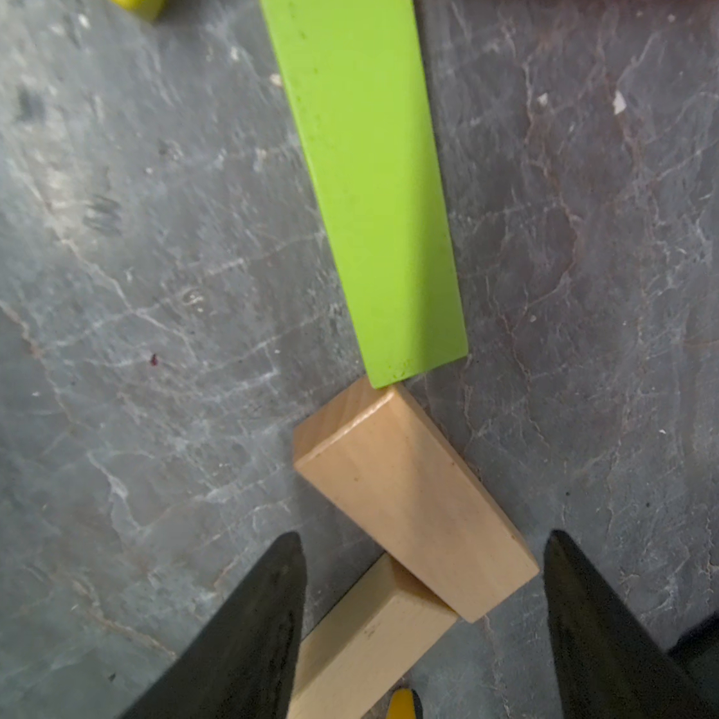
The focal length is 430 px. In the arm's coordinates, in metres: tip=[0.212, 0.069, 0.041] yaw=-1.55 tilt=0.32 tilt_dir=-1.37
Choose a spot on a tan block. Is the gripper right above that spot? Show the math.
Tan block: pixel (411, 503)
Where the gripper would land: (402, 494)
Error right in the picture ≈ 0.003 m
Error up in the picture ≈ -0.004 m
Picture right, in the arm's axes = (cos(yaw), sin(yaw)) = (cos(-1.55), sin(-1.55)) = (0.021, -1.000)
Picture up, in the arm's axes = (-sin(yaw), cos(yaw)) = (1.000, 0.021)
Move = error right × picture right + error up × picture up = 0.003 × (0.021, -1.000) + (-0.004) × (1.000, 0.021) = (-0.004, -0.003) m
Goal = tip + move = (0.212, 0.069) + (-0.004, -0.003) = (0.208, 0.066) m
Distance to move = √((-0.004)² + (-0.003)²) = 0.005 m
Lined up (within 0.02 m)? 0.005 < 0.02, so yes
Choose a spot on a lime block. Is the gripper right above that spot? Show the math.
Lime block: pixel (364, 161)
Where the gripper would land: (402, 494)
Error right in the picture ≈ -0.005 m
Error up in the picture ≈ 0.077 m
Picture right, in the arm's axes = (cos(yaw), sin(yaw)) = (cos(-1.55), sin(-1.55)) = (0.021, -1.000)
Picture up, in the arm's axes = (-sin(yaw), cos(yaw)) = (1.000, 0.021)
Move = error right × picture right + error up × picture up = -0.005 × (0.021, -1.000) + 0.077 × (1.000, 0.021) = (0.077, 0.007) m
Goal = tip + move = (0.212, 0.069) + (0.077, 0.007) = (0.289, 0.076) m
Distance to move = √(0.077² + 0.007²) = 0.077 m
Lined up (within 0.02 m)? 0.077 ≥ 0.02, so no
